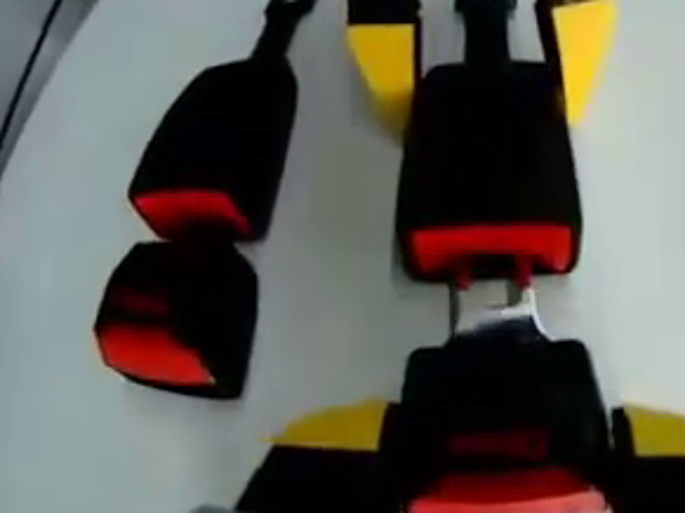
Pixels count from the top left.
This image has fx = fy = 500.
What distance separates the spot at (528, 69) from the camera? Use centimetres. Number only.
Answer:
14.6
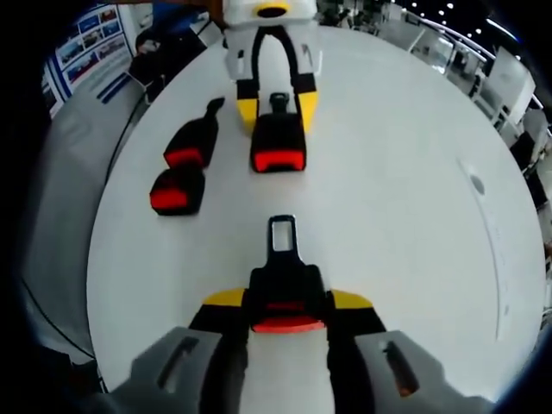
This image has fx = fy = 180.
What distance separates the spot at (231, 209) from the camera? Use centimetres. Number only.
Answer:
16.2
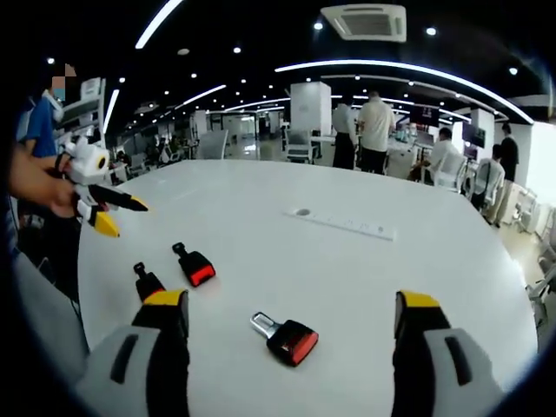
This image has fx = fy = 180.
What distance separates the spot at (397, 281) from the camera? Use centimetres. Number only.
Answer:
26.6
